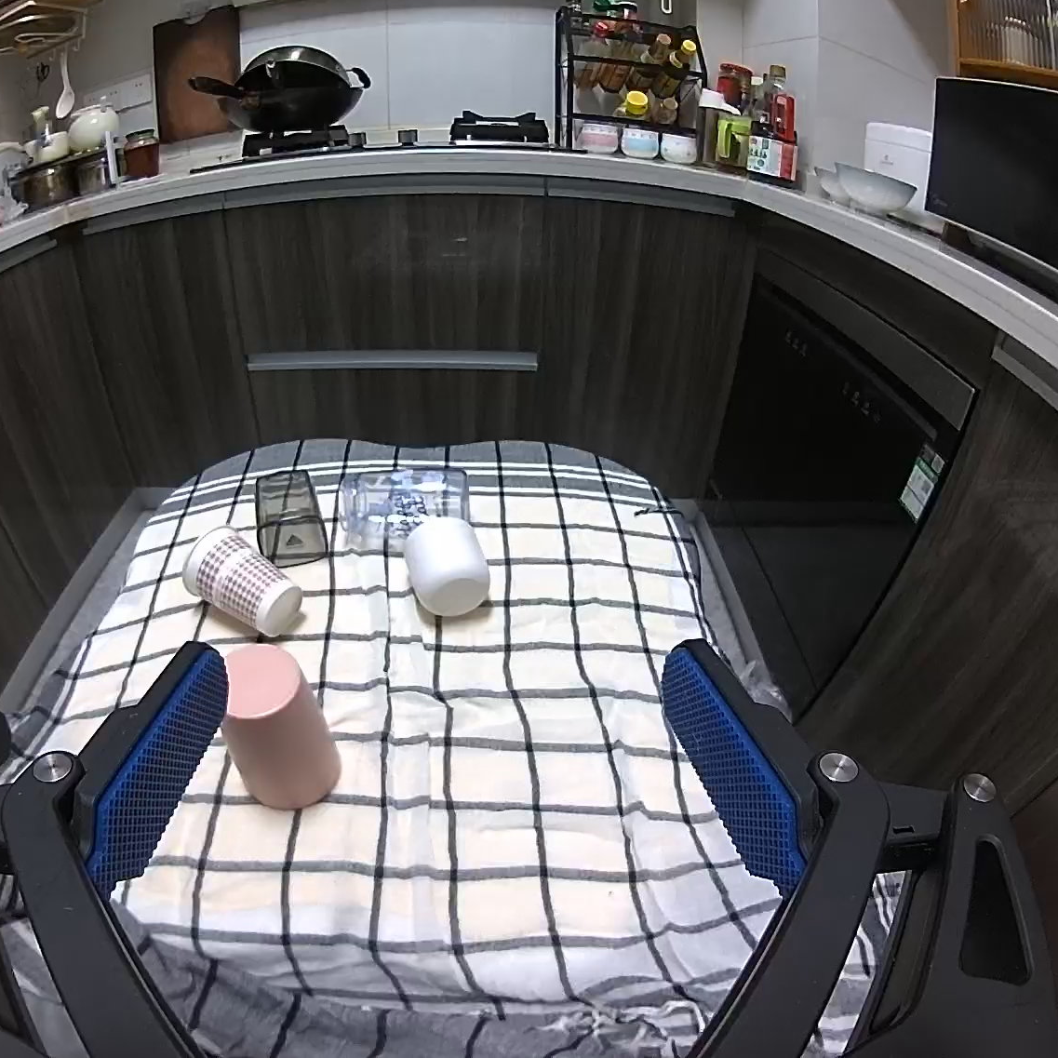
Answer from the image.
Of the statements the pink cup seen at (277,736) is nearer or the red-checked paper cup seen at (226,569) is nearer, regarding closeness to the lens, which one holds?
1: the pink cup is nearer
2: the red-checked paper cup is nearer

1

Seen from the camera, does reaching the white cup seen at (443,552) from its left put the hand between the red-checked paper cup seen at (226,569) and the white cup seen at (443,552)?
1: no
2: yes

2

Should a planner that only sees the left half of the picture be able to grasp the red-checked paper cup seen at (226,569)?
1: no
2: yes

2

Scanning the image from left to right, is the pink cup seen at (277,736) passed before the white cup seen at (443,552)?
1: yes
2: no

1

